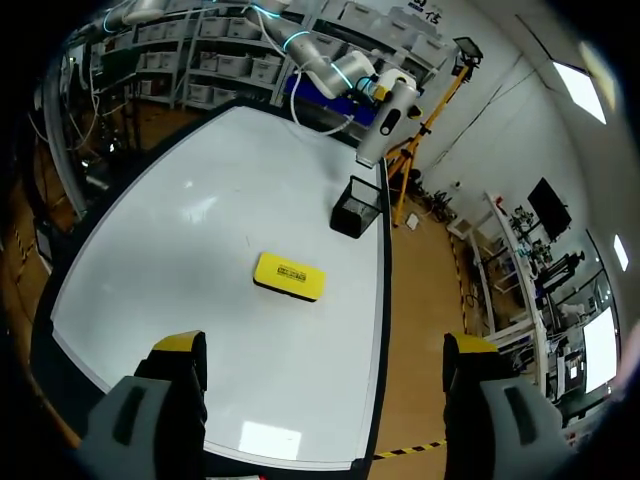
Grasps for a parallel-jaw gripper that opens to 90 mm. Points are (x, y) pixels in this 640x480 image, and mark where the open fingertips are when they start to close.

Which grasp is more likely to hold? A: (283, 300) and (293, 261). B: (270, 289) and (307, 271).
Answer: A

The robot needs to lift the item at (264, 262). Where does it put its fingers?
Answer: [[278, 301], [298, 261]]

